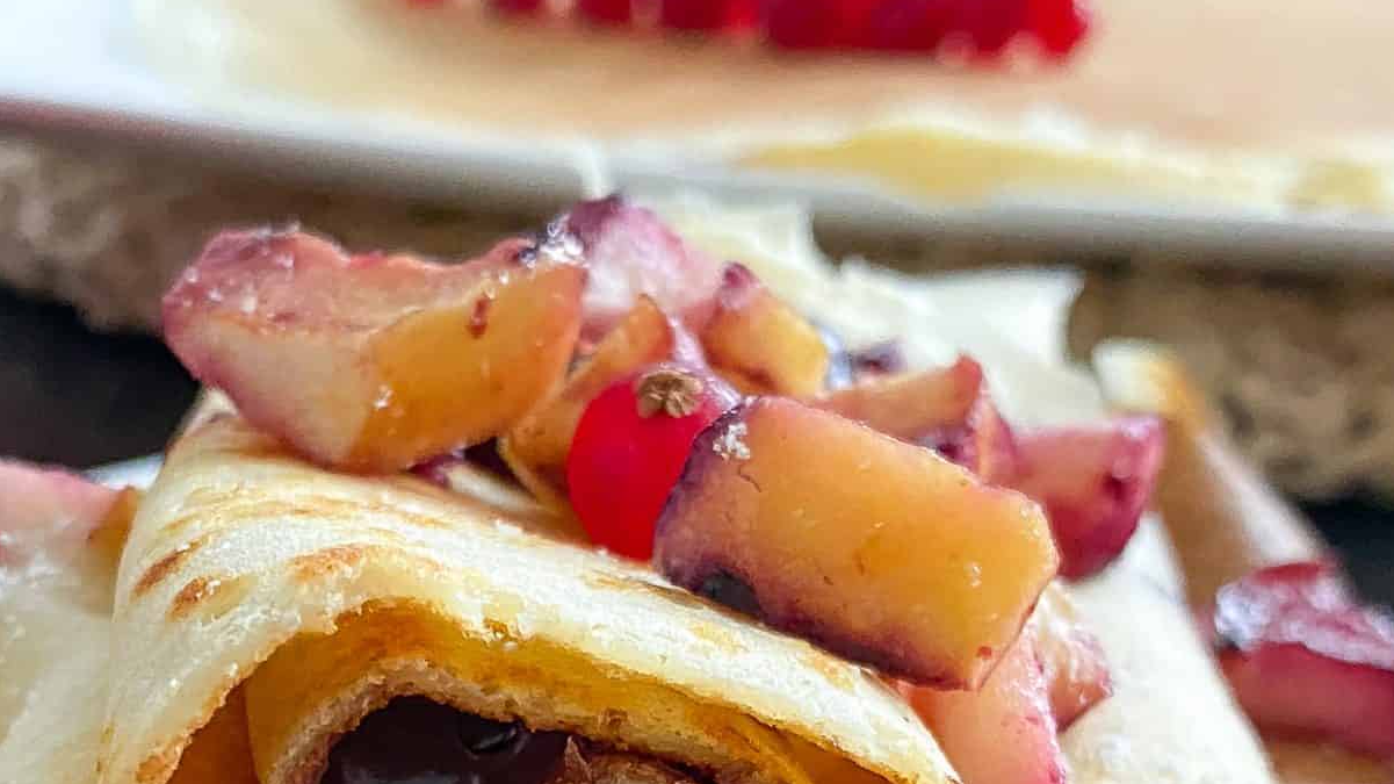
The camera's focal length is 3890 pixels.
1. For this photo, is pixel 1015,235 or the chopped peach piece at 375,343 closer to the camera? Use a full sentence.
Comparing pixel 1015,235 and the chopped peach piece at 375,343, the smaller distance from the camera belongs to the chopped peach piece at 375,343.
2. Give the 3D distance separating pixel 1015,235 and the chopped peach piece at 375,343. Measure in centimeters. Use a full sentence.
Pixel 1015,235 and the chopped peach piece at 375,343 are 15.0 centimeters apart.
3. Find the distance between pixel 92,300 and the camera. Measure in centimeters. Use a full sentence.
In camera coordinates, pixel 92,300 has a depth of 41.8 centimeters.
